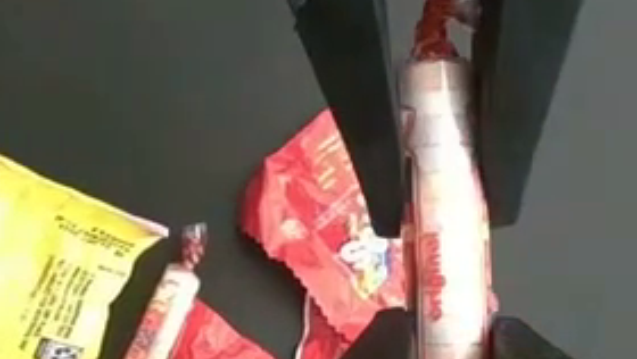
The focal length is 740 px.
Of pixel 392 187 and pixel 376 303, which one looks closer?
pixel 392 187

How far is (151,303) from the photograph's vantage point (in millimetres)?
236

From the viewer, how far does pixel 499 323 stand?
9.8 centimetres

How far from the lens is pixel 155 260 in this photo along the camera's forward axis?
0.248 metres

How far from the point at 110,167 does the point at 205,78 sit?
47 millimetres

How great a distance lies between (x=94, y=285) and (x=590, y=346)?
18.4cm

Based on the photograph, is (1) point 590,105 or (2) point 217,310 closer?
(2) point 217,310

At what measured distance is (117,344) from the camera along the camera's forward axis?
23.6 cm

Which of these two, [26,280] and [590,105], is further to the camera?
[590,105]

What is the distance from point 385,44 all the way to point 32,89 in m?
0.188

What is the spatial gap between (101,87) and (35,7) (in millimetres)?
35

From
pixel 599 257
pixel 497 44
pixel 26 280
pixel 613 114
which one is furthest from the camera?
pixel 613 114

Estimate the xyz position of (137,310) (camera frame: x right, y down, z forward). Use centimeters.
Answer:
(-5.7, 4.2, 24.1)

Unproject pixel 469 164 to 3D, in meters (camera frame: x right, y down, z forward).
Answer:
(0.022, -0.002, 0.104)

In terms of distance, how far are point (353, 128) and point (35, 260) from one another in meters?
0.155

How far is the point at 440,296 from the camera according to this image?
0.099 m

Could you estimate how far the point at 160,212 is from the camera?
0.255 meters

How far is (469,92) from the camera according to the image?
10.6cm

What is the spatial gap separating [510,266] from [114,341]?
0.480 feet

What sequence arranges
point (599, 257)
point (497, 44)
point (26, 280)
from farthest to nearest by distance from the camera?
point (599, 257), point (26, 280), point (497, 44)

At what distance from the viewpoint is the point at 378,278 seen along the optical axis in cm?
25.7

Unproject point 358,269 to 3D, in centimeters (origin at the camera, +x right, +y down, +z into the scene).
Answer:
(1.4, 3.1, 25.6)

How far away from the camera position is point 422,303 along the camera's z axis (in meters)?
0.101
